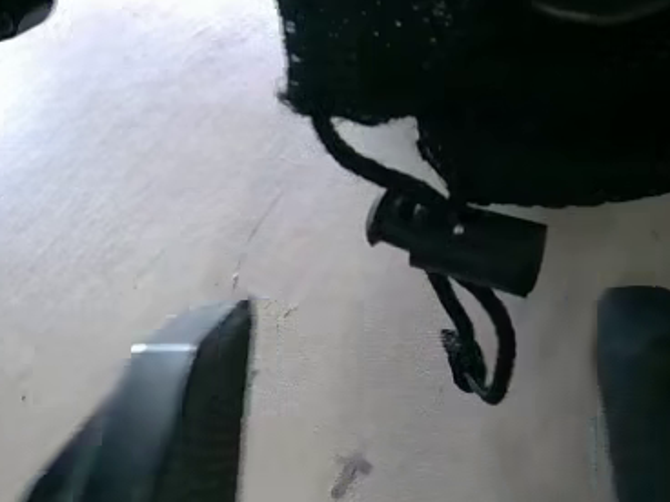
The spot at pixel (64,357) lies at roughly 17.9 cm from the camera.
The estimated depth of the spot at pixel (669,341) from the camera is 8.2 cm.
The picture puts the spot at pixel (483,261) at a depth of 8.6 cm.
The spot at pixel (669,341) lies at a distance from the spot at pixel (461,490) of about 3.6 cm.
As for the spot at pixel (193,135) and the spot at pixel (421,453), the farther away is the spot at pixel (193,135).
